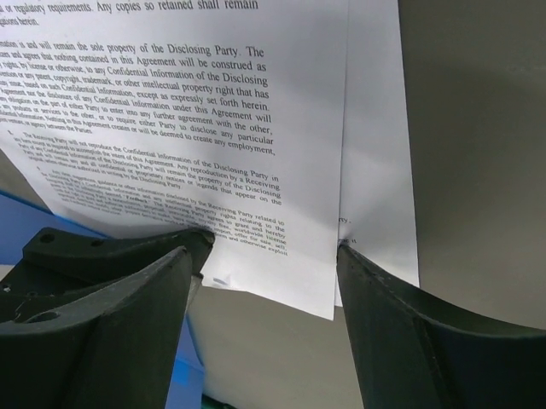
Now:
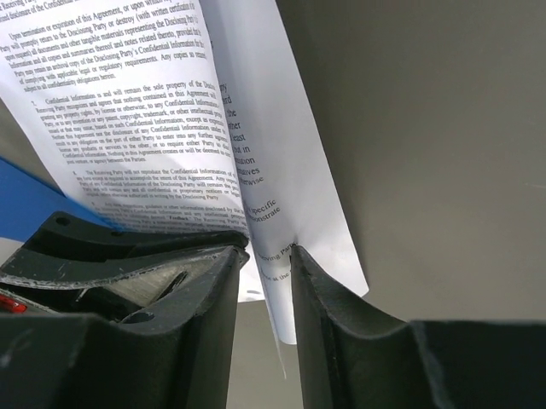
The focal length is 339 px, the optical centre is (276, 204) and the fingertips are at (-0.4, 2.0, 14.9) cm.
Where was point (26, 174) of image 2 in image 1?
[19, 201]
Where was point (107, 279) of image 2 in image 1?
[66, 291]
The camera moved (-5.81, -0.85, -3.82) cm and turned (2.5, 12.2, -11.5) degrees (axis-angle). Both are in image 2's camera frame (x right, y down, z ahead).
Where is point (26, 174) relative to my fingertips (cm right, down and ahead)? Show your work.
Match in image 1: (19, 201)
Lens distortion: small
Corrected for the turn = (19, 201) rotated by (-2.5, -12.2, 11.5) degrees = (-111, 146)
Parallax in x = -111 − 26 = -137 px
Pixels from centre = -111 − 276 = -387 px
Depth = (focal length × move right − pixels from centre × move ahead) / parallax = (339 × (-5.81) − (-387) × (-3.82)) / (-137) = (-1969.59 − 1478.34) / (-137) = -3447.93 / (-137) = 25.2 cm
Right of the camera ≈ -19.0 cm
Down from the camera ≈ -2.3 cm
Offset = (right, down, depth) − fingertips = (-19.0, -2.3, 25.2) − (-0.4, 2.0, 14.9) = (-18.6, -4.3, 10.3) cm
If I closed now, would that point be between the fingertips? no
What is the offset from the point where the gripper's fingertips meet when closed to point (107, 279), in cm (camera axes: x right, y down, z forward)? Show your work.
Match in image 1: (66, 291)
Lens distortion: small
Corrected for the turn = (66, 291) rotated by (-2.5, -12.2, 11.5) degrees = (-73, 264)
Parallax in x = -73 − 107 = -180 px
Pixels from centre = -73 − 276 = -349 px
Depth = (focal length × move right − pixels from centre × move ahead) / parallax = (339 × (-5.81) − (-349) × (-3.82)) / (-180) = (-1969.59 − 1333.18) / (-180) = -3302.77 / (-180) = 18.3 cm
Right of the camera ≈ -9.3 cm
Down from the camera ≈ 4.1 cm
Offset = (right, down, depth) − fingertips = (-9.3, 4.1, 18.3) − (-0.4, 2.0, 14.9) = (-8.9, 2.1, 3.4) cm
If I closed now, would that point be between the fingertips? no
